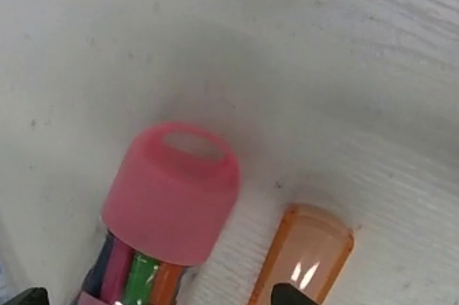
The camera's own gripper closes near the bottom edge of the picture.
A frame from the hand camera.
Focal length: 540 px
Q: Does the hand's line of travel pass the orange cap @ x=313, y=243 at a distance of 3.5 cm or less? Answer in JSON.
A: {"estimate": false}
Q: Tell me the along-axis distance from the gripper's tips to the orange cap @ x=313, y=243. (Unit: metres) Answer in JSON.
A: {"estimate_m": 0.036}
